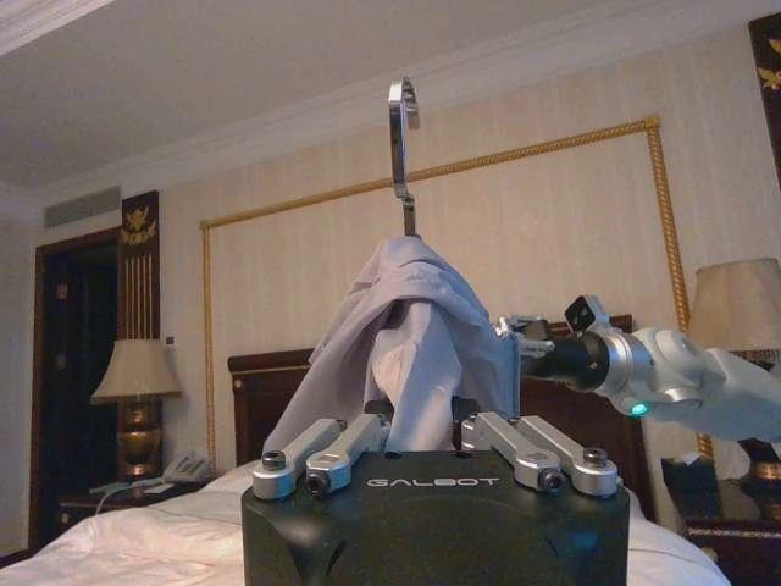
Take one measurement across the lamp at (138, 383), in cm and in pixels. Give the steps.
True size ≈ 73.2 cm
Edge pixels: (118, 467), (149, 339)
Size in the image = √((149 - 118)² + (467 - 339)²) = 132 px
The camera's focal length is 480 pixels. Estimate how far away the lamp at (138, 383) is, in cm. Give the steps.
Depth = focal length · true size / size in the image = 480 · 73.2 / 132 = 266.2 cm
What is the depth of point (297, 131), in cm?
262.4
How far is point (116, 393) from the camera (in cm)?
240.4
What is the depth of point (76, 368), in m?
3.422
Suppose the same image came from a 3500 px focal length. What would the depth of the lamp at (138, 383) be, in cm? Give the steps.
Depth = focal length · true size / size in the image = 3500 · 73.2 / 132 = 1940.9 cm
